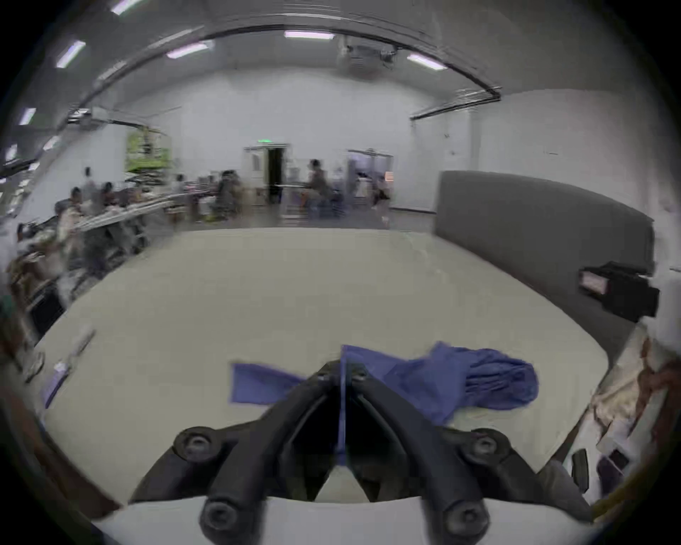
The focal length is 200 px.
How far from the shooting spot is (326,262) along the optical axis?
2.548 ft

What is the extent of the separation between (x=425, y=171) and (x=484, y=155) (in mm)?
2502

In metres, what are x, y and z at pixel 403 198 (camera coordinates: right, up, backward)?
(2.373, 2.851, -7.155)

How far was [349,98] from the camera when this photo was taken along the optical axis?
5.203 meters

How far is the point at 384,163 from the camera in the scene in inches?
254.69

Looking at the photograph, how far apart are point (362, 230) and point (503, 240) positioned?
34.10 inches

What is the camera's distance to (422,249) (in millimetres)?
1030

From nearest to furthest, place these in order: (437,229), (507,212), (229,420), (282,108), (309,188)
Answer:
(229,420) → (507,212) → (437,229) → (309,188) → (282,108)

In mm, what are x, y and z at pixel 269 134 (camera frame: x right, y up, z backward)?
(-2316, 4512, -5321)

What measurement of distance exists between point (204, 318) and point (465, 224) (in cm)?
137.0

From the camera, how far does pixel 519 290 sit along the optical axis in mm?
636

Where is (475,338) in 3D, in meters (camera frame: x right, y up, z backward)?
(0.322, -0.156, -0.399)

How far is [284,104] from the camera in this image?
4.939 meters

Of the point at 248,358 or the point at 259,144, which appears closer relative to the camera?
the point at 248,358

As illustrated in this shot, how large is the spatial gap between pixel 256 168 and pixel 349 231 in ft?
20.308

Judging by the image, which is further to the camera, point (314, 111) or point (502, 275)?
point (314, 111)

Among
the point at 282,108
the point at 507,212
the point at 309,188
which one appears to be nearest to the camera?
the point at 507,212

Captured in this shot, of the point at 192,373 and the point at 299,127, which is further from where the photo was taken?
the point at 299,127

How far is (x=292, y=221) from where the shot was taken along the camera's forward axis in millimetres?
3967

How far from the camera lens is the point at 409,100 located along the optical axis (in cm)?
544.6

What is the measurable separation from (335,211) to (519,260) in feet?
14.894

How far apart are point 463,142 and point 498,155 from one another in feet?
4.540

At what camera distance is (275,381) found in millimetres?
287
